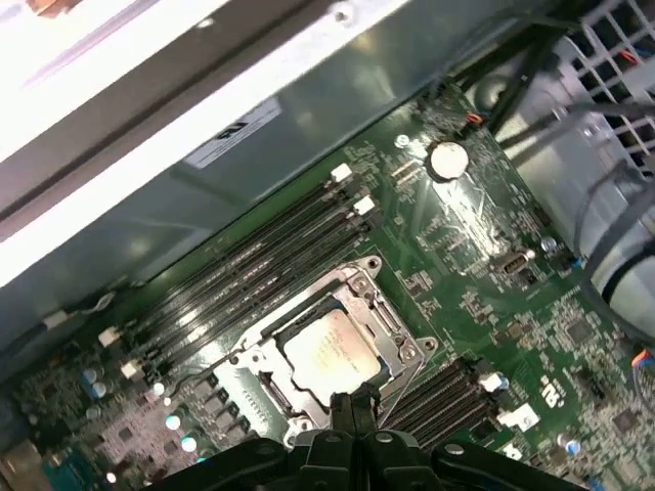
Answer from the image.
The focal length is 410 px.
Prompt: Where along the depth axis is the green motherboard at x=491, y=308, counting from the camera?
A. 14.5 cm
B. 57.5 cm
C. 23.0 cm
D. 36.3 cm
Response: C.

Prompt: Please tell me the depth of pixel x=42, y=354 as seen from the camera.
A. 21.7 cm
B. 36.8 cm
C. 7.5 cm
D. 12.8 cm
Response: A.

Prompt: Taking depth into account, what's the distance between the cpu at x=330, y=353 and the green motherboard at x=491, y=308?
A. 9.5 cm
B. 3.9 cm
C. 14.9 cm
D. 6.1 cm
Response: A.

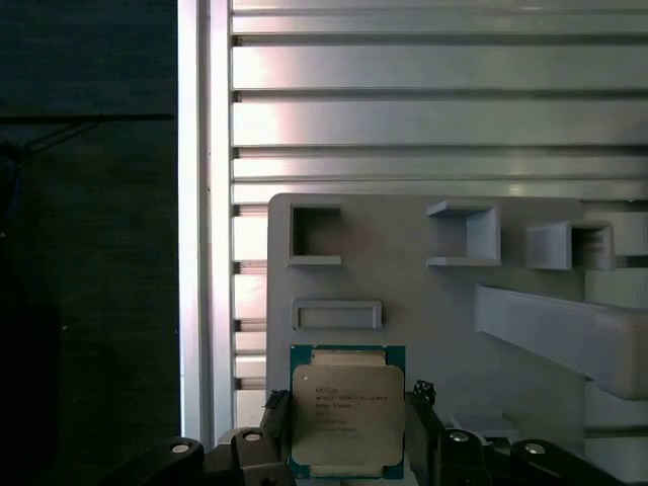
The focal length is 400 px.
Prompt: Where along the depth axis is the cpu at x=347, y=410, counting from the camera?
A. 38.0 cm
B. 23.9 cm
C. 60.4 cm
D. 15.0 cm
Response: D.

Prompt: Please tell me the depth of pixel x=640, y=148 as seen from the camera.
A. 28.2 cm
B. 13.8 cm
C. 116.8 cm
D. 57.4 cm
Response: A.

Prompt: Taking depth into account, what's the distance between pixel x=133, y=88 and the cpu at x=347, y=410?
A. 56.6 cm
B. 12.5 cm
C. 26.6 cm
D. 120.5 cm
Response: D.

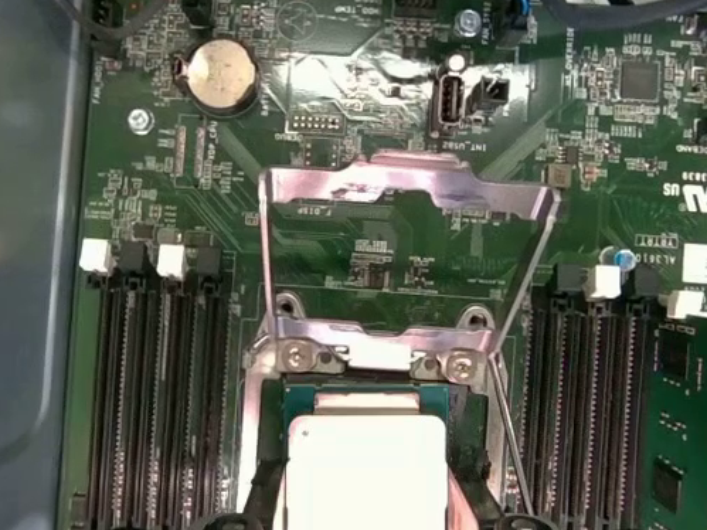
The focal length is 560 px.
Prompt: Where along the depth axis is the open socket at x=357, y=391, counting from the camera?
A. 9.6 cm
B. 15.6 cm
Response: B.

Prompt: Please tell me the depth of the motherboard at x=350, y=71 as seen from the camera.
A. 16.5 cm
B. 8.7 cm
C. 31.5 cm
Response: A.

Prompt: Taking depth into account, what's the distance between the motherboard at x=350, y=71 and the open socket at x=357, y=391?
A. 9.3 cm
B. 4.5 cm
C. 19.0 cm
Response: A.

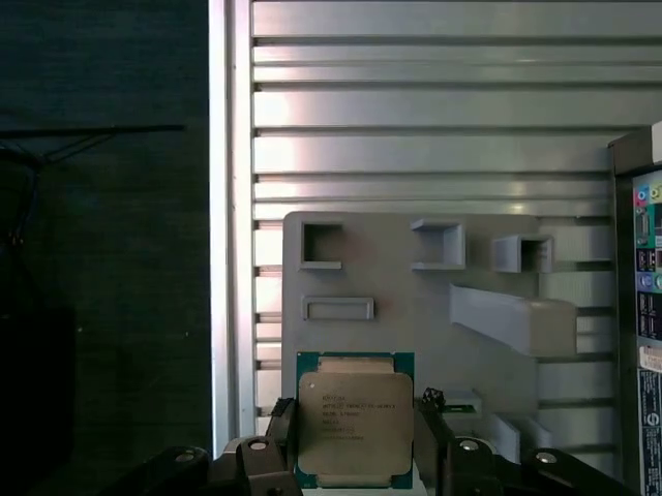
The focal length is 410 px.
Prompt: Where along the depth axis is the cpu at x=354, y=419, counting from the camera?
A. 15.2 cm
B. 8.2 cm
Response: A.

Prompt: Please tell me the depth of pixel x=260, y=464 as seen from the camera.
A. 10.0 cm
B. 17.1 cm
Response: A.

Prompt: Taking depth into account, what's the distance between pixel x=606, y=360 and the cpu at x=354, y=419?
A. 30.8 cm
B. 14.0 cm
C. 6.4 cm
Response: A.

